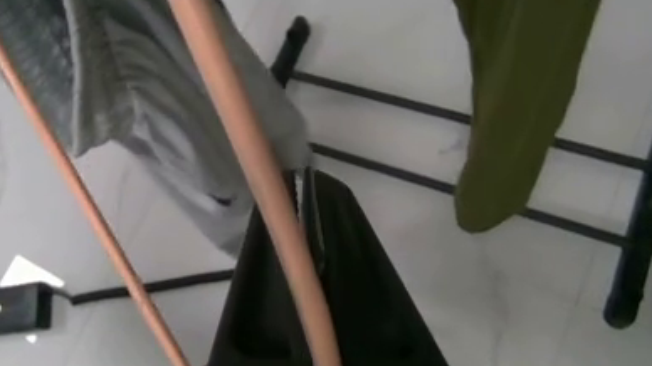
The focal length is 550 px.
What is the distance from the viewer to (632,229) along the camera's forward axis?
97.7cm

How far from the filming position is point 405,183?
108.6cm

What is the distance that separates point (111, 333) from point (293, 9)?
0.826 metres

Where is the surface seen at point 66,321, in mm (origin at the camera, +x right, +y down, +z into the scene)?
(-548, 293, 1068)

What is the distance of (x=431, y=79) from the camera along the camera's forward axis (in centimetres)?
115.3

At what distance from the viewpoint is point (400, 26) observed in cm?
120.9

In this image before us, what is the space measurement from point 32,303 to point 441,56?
994mm

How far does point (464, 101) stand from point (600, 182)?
0.285m

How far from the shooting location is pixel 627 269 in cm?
94.9

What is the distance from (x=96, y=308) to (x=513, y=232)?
2.735 feet

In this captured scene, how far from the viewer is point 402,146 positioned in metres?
1.110

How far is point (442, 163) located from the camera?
3.565 ft

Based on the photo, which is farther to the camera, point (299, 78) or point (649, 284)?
point (299, 78)

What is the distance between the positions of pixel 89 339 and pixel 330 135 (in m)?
0.654

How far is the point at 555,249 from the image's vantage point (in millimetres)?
1009

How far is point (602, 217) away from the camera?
1007mm

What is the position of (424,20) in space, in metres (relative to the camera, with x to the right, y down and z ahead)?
(0.204, -0.346, 1.207)

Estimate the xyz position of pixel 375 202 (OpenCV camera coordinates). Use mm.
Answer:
(92, 39, 1080)

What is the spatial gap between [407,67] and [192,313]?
67.1cm
